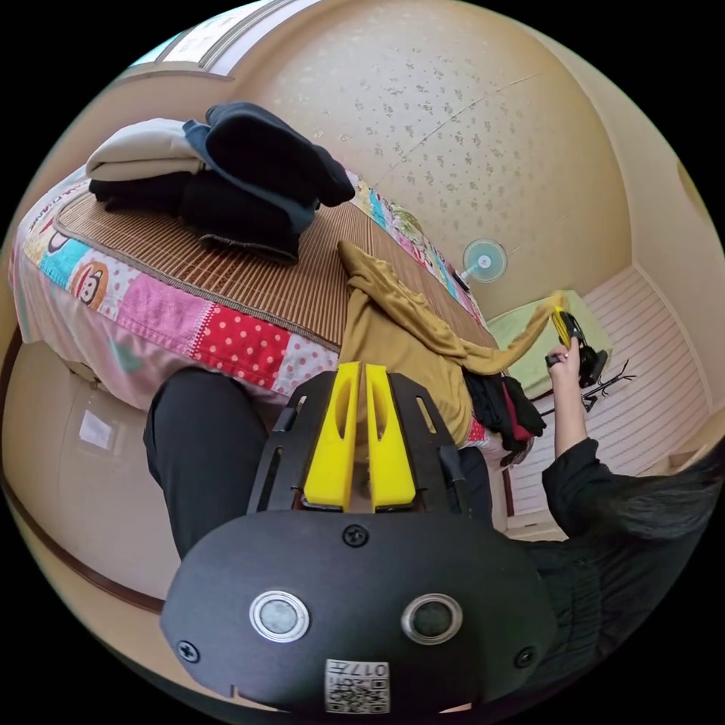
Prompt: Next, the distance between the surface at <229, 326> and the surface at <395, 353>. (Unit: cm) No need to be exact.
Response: roughly 31 centimeters

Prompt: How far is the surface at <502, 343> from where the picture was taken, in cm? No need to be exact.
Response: roughly 208 centimeters

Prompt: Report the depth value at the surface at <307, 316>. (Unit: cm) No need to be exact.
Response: roughly 31 centimeters

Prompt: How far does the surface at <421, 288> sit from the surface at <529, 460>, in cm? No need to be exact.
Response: roughly 242 centimeters

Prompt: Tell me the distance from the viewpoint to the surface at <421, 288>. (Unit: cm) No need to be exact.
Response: roughly 80 centimeters

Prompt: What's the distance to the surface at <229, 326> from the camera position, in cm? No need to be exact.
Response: roughly 23 centimeters

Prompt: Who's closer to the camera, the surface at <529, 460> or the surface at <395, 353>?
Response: the surface at <395, 353>

